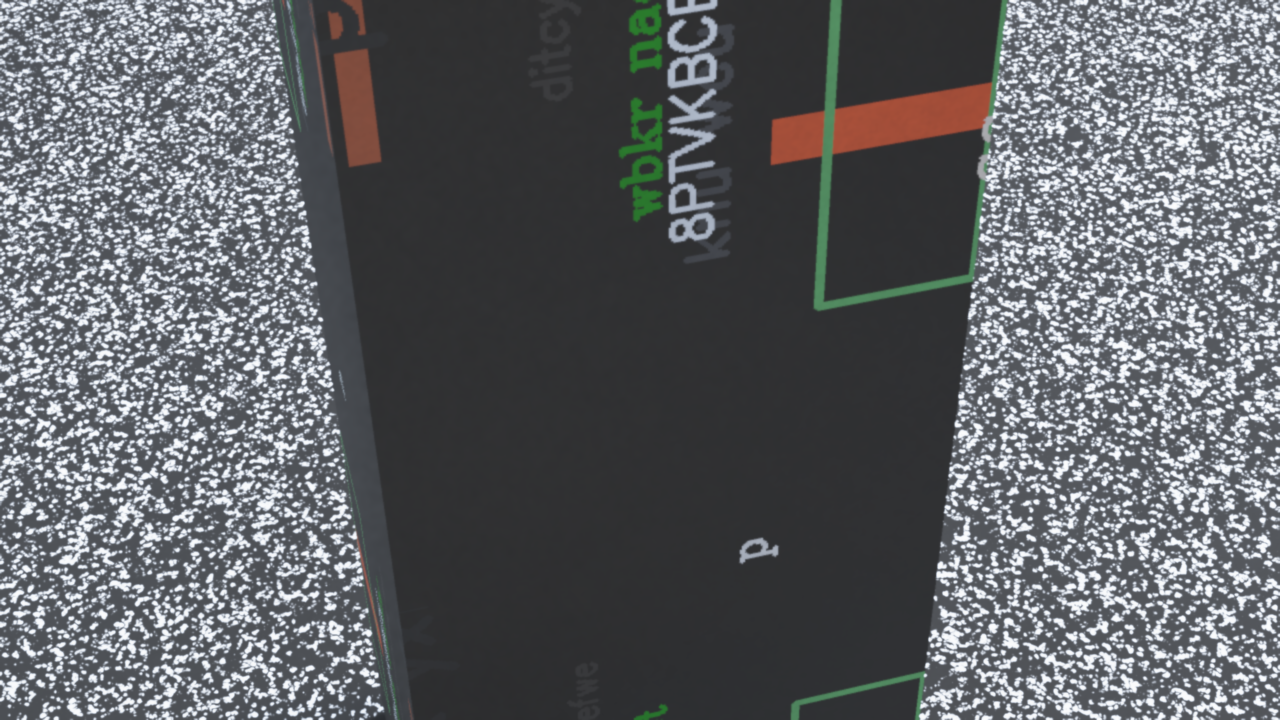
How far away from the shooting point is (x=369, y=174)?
7.94 inches

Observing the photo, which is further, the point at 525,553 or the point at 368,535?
the point at 368,535

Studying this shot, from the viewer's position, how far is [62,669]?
37.7cm

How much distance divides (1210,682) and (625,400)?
0.604 feet

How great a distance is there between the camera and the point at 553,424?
231 millimetres

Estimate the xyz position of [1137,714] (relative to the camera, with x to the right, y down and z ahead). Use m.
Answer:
(0.091, 0.065, 0.365)

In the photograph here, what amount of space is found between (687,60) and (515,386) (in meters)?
0.045

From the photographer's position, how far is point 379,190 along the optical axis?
0.667 ft

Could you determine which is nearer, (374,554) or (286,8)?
(286,8)

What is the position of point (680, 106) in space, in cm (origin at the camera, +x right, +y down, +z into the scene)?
(0.4, -2.6, 20.7)

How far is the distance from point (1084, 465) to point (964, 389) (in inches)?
1.28

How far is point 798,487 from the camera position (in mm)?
249

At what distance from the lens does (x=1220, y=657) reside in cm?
37.5

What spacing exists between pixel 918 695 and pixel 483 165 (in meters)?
0.119

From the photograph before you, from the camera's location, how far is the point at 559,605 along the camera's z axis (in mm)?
251

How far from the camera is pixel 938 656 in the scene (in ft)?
1.233

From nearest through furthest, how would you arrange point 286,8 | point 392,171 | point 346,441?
point 392,171 < point 286,8 < point 346,441

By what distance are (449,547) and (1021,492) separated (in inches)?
7.76

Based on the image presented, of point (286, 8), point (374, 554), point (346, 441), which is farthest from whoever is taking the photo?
point (346, 441)

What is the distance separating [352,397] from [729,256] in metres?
0.061

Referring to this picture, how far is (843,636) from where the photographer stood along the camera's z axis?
0.271 m

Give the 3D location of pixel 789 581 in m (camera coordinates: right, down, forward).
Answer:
(0.020, 0.029, 0.260)
